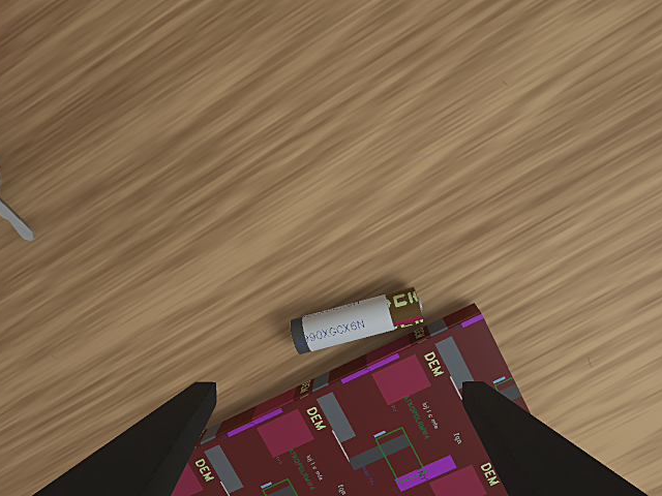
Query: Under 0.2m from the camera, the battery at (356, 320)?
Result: no
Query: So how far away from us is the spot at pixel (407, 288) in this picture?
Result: ~0.271m
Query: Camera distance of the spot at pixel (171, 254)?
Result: ~0.285m
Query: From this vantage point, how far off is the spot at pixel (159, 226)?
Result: ~0.282m
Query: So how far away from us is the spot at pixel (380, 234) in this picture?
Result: ~0.276m
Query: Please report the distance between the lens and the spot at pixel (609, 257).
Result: ~0.271m
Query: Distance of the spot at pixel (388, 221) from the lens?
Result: ~0.275m
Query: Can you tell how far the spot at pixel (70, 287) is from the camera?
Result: ~0.291m
